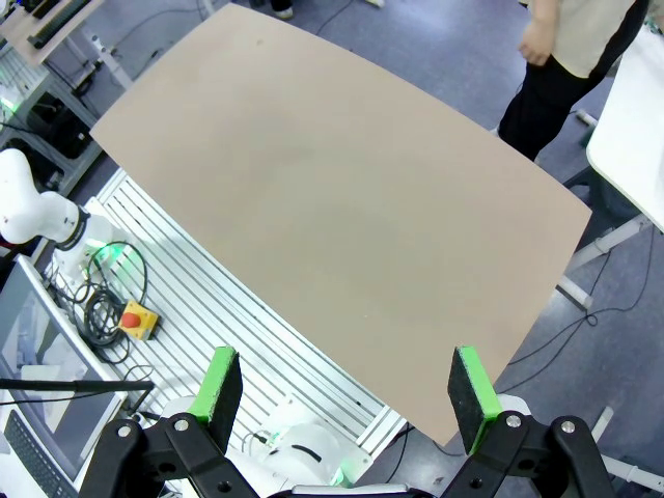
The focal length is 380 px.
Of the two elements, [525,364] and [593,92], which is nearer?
[525,364]

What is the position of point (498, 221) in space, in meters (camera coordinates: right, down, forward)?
(0.336, -0.070, 0.717)

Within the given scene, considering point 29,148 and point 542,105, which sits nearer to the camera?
point 542,105

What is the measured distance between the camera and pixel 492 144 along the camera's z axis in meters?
0.766

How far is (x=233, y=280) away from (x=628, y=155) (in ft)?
3.498

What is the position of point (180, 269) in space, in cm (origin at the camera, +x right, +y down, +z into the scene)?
(-39.2, 3.4, 90.2)

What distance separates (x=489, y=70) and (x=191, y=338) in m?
2.065

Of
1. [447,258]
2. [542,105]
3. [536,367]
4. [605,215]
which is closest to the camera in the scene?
[447,258]

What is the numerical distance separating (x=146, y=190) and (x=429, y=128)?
67.1 cm

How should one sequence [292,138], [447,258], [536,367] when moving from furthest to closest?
[536,367], [292,138], [447,258]

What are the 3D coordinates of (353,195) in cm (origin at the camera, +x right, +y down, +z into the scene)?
(3.9, -12.2, 75.8)

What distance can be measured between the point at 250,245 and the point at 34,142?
160.6 cm

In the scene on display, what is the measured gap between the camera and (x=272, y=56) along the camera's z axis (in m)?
0.887

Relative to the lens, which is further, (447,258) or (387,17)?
(387,17)

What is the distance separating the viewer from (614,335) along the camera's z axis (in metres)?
1.415

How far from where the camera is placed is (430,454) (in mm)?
1419

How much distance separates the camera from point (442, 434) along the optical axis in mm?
619

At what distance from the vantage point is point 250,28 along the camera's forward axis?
0.931 meters

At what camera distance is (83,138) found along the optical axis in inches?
71.32

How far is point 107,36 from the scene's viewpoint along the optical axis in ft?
7.438

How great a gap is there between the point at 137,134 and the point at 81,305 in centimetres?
49.6

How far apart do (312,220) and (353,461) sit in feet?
1.713

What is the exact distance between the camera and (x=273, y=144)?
0.809m
